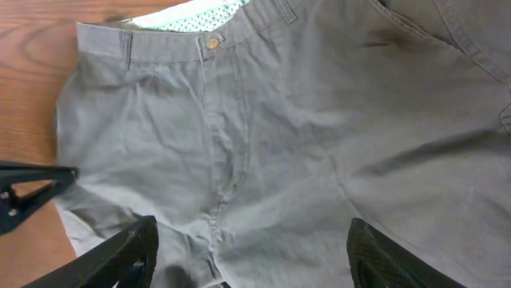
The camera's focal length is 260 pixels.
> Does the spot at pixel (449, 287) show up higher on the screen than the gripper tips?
no
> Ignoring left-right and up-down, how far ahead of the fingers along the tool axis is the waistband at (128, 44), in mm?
296 millimetres
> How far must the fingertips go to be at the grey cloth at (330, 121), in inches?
7.8 inches
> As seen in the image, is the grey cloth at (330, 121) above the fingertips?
yes
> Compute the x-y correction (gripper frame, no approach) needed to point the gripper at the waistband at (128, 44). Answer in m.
0.169 metres to the left; 0.048 metres up
